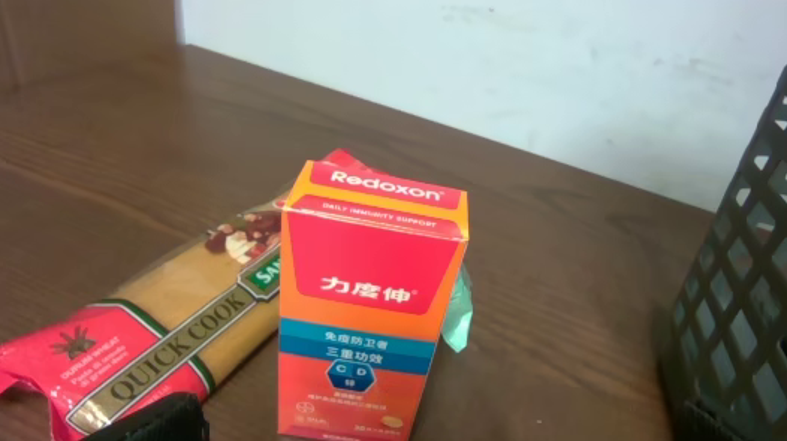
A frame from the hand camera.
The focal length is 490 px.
Input: In an upside-down mirrored copy of this picture, flipped only top to bottom, which half holds the pasta pack: left or right?
Output: left
Input: From the camera's view, which way should the gripper move to reach the pasta pack: right or left?
Output: left
